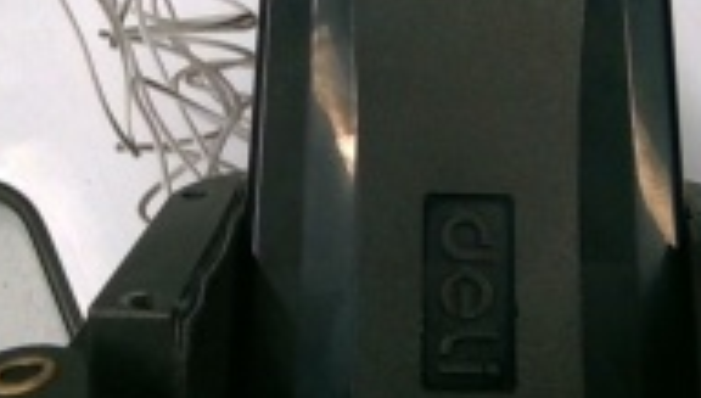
<question>Does pixel column 239, row 34 or pixel column 345, row 374 sit farther from the camera?</question>
<answer>Pixel column 239, row 34</answer>
<question>Does pixel column 220, row 60 or pixel column 626, row 268 sit farther from the camera?</question>
<answer>Pixel column 220, row 60</answer>
<question>Does pixel column 147, row 74 or pixel column 147, row 337 sit farther from the camera?</question>
<answer>Pixel column 147, row 74</answer>
<question>I'm checking: pixel column 23, row 96 further than 12 cm from the camera? Yes or no?</question>
<answer>Yes</answer>
<question>Calculate the distance from pixel column 626, row 268 to pixel column 23, row 96. Give it in centimetres.</question>
<answer>Approx. 14.3 cm</answer>
<question>For the log: distance between pixel column 345, row 374 and pixel column 147, row 74, in centimetres?</question>
<answer>Approx. 11.9 cm</answer>
<question>Taking depth into account, what's the distance between pixel column 239, row 34 and pixel column 147, row 337, in centimetres?</question>
<answer>Approx. 12.5 cm</answer>
